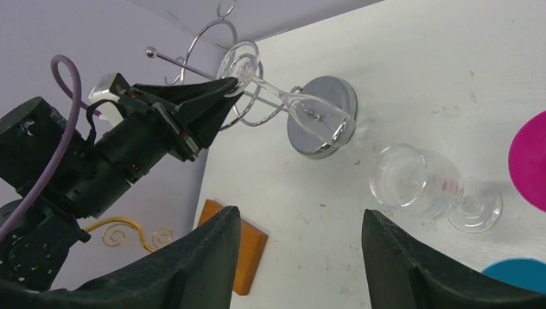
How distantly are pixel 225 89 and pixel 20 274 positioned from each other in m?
0.26

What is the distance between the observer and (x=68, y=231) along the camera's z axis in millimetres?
370

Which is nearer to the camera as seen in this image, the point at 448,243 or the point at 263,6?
the point at 448,243

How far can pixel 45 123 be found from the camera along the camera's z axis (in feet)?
1.14

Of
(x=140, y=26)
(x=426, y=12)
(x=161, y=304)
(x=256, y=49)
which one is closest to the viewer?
(x=161, y=304)

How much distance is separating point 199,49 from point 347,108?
18.73 inches

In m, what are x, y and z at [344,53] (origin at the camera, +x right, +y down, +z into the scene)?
(0.128, -0.178, 0.660)

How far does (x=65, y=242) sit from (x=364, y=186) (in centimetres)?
38.8

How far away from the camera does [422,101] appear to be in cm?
52.1

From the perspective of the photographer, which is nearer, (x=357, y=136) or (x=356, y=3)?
(x=357, y=136)

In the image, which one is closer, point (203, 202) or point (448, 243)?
point (448, 243)

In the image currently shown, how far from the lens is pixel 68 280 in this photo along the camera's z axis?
0.75m

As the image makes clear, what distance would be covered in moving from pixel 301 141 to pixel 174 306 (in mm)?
595

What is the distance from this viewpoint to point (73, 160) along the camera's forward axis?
1.204 ft

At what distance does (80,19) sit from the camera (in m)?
0.77

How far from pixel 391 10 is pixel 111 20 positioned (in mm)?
560

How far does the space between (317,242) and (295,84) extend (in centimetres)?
31.4

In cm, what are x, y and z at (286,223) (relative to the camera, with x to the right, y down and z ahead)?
(2.6, 12.4, 66.6)

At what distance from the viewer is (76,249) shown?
2.495ft

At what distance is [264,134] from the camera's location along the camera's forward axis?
776 millimetres

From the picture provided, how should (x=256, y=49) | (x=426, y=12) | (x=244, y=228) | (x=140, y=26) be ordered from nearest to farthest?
(x=256, y=49) → (x=426, y=12) → (x=244, y=228) → (x=140, y=26)

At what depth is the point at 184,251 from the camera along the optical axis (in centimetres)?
9.7

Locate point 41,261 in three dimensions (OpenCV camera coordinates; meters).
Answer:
(-0.212, 0.100, 0.361)
